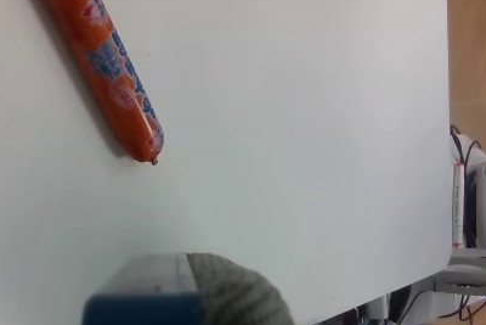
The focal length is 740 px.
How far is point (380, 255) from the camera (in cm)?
77.9
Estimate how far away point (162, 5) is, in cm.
52.5
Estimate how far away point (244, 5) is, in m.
0.596
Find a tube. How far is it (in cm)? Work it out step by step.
Pixel: (88, 35)
Edges: (71, 54), (116, 32)
Size in pixels = sqrt((116 - 71)^2 + (54 - 32)^2) = 50 px
Actual size: about 3.1 cm
Distance = focal length * actual size / size in pixels = 740 * 3.1 / 50 = 45.9 cm
